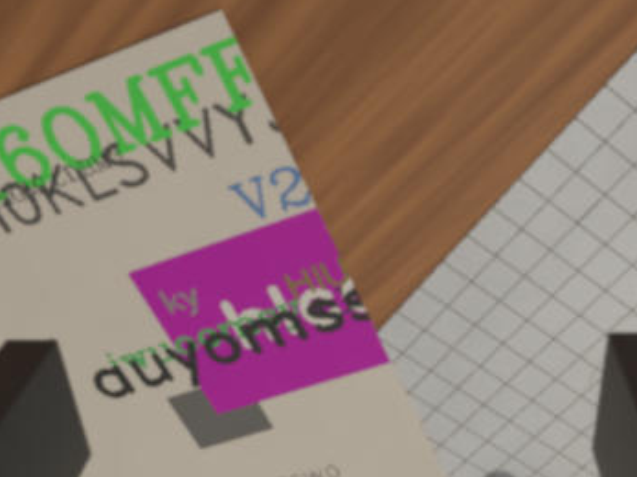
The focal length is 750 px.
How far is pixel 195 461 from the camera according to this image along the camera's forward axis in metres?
0.206

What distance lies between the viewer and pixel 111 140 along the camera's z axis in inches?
6.48

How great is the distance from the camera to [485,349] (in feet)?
0.586

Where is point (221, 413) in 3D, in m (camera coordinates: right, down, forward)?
(-0.025, 0.045, 0.197)

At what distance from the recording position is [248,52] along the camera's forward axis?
6.00 inches

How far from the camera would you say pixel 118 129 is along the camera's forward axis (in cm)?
16.3

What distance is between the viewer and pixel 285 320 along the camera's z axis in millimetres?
181

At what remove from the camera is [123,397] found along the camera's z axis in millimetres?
198

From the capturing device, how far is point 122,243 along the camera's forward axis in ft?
0.578

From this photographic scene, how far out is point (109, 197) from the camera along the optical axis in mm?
171
